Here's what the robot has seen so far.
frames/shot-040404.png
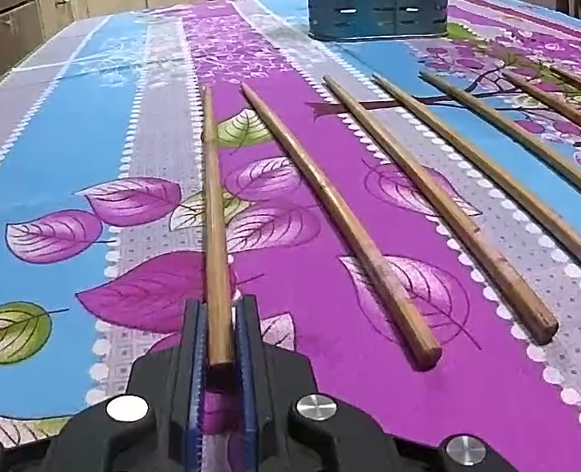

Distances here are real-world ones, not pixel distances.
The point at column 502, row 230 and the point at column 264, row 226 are nine centimetres apart.
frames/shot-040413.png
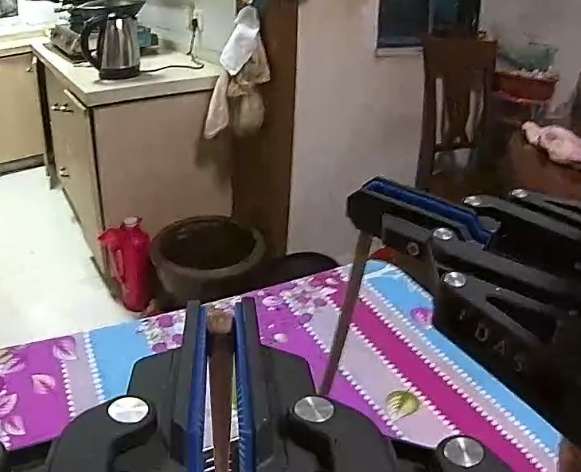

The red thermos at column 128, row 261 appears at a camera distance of one hundred sixty-seven centimetres.
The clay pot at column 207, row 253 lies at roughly one hundred eighty centimetres from the camera.
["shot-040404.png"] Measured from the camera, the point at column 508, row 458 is ten centimetres away.
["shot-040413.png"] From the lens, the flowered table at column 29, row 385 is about fifty centimetres away.
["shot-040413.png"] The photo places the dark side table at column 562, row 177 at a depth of one hundred fourteen centimetres.
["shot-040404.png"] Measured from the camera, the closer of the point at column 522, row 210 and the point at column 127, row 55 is the point at column 522, row 210.
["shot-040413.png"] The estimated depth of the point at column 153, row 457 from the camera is seven centimetres.
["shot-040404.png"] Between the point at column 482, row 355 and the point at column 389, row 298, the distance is three centimetres.
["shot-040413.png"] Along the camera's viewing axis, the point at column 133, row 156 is one hundred fifty-nine centimetres out.
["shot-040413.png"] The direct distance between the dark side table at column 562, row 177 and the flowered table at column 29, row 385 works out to one hundred twenty-five centimetres.
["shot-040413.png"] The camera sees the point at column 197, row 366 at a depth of nine centimetres.
